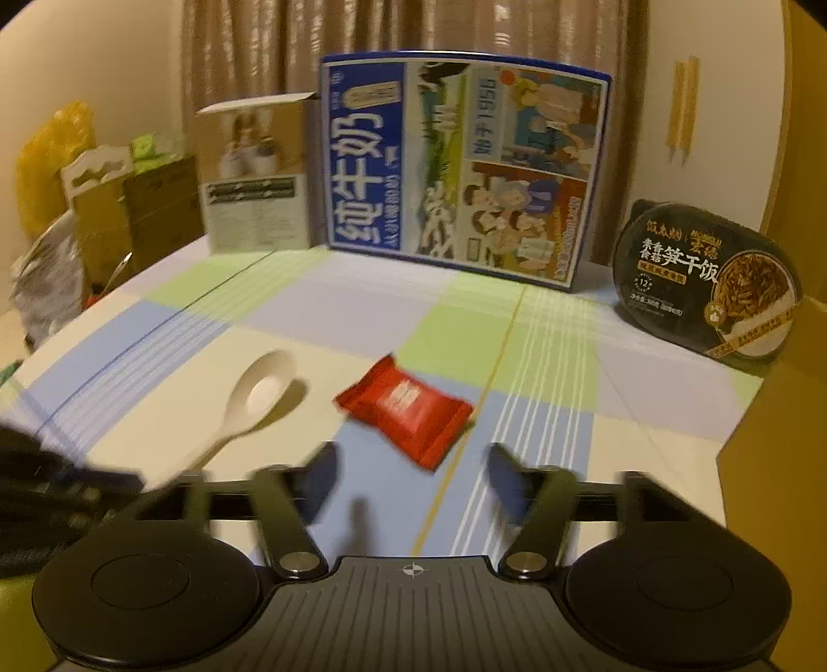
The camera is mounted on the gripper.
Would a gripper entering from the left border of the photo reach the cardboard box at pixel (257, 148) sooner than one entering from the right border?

yes

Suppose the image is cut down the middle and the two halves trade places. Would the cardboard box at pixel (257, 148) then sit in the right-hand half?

yes

